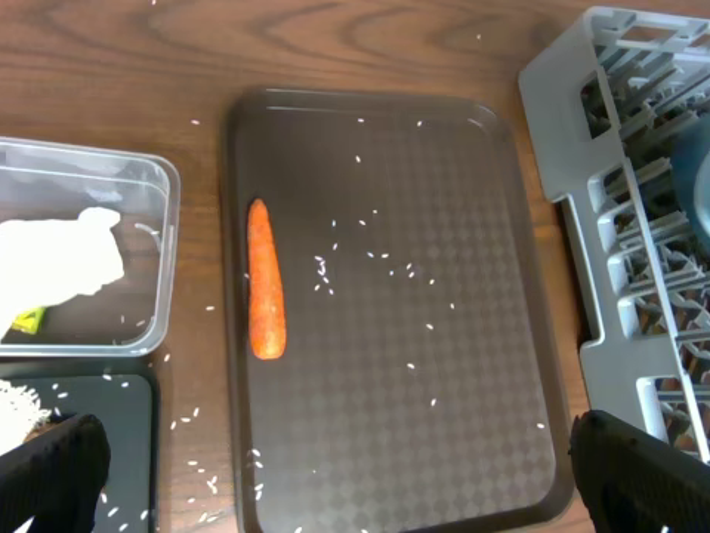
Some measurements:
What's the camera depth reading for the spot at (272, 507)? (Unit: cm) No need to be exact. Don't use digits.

thirty-six centimetres

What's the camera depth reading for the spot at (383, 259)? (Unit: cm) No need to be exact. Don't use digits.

forty-four centimetres

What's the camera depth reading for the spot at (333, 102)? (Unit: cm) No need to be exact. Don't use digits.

forty-seven centimetres

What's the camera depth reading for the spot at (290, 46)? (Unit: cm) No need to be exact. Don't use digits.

forty-eight centimetres

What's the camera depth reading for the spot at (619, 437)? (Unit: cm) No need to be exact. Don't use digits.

eight centimetres

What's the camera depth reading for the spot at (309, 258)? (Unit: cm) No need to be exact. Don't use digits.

forty-two centimetres

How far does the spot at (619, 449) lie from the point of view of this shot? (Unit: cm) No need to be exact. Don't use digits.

eight centimetres

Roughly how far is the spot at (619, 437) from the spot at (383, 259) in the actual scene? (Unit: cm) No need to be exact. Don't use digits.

thirty-six centimetres

